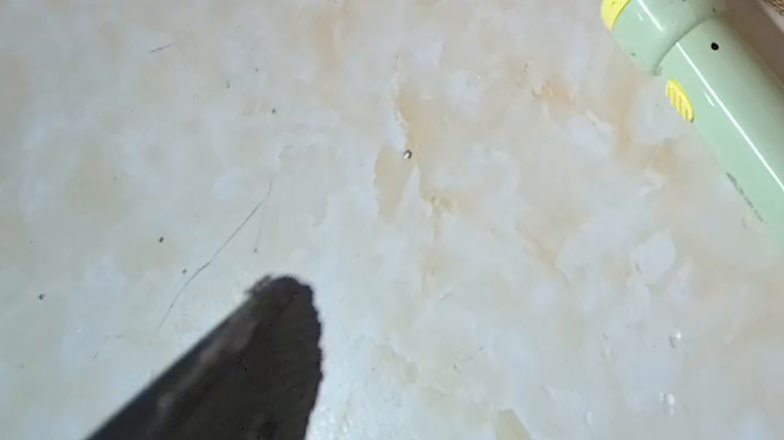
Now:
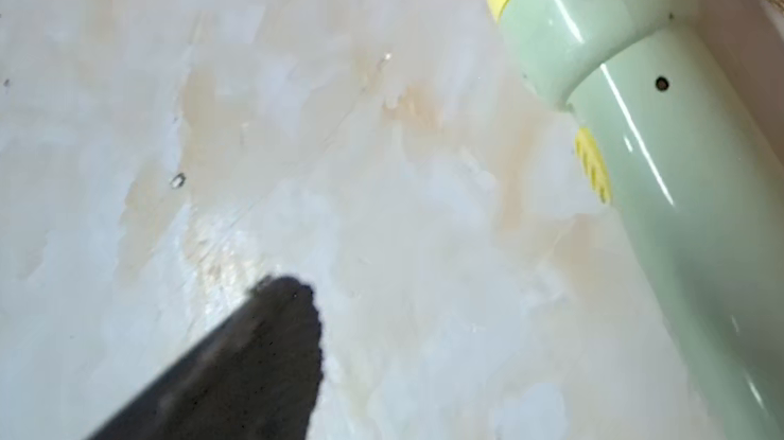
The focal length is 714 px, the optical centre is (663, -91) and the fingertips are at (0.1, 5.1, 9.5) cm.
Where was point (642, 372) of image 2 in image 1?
[716, 217]
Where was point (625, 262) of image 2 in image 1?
[700, 157]
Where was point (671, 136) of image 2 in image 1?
[723, 77]
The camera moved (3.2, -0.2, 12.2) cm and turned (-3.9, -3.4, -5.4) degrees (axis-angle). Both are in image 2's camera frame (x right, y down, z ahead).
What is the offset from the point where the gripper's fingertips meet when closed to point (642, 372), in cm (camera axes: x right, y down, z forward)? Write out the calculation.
Match in image 1: (716, 217)
Lens distortion: small
With the camera's turn undone = (716, 217) rotated by (3.9, 3.4, 5.4) degrees = (730, 168)
Parallax in y = 168 - 372 = -204 px
Pixels from centre = 168 - (-91) = 259 px
Depth = (focal length · move down - pixels from centre · move ahead) / parallax = (714 · (-0.2) - 259 · 12.2) / (-204) = (-142.8 - 3159.8) / (-204) = -3302.6 / (-204) = 16.2 cm
Right of the camera ≈ -0.5 cm
Down from the camera ≈ 9.8 cm
From the fingertips = (right, down, depth) - fingertips = (-0.5, 9.8, 16.2) - (0.1, 5.1, 9.5) = (-0.6, 4.7, 6.7) cm
Between the fingers? no
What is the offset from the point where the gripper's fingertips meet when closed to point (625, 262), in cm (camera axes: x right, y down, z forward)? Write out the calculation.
Match in image 1: (700, 157)
Lens distortion: small
With the camera's turn undone = (700, 157) rotated by (3.9, 3.4, 5.4) degrees = (720, 109)
Parallax in y = 109 - 262 = -153 px
Pixels from centre = 109 - (-91) = 200 px
Depth = (focal length · move down - pixels from centre · move ahead) / parallax = (714 · (-0.2) - 200 · 12.2) / (-153) = (-142.8 - 2440) / (-153) = -2582.8 / (-153) = 16.9 cm
Right of the camera ≈ -0.9 cm
Down from the camera ≈ 7.8 cm
From the fingertips = (right, down, depth) - fingertips = (-0.9, 7.8, 16.9) - (0.1, 5.1, 9.5) = (-1.0, 2.7, 7.4) cm
Between the fingers? no
